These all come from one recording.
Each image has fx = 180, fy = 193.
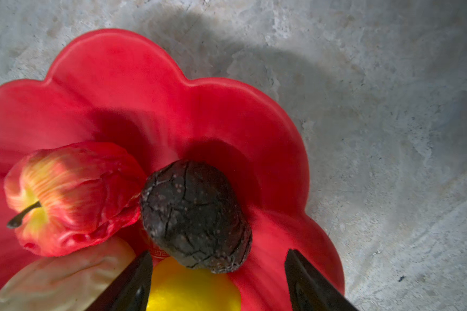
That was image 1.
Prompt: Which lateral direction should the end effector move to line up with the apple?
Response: left

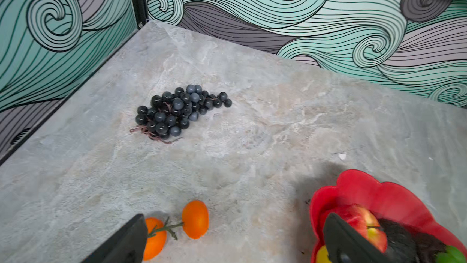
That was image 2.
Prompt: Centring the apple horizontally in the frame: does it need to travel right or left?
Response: left

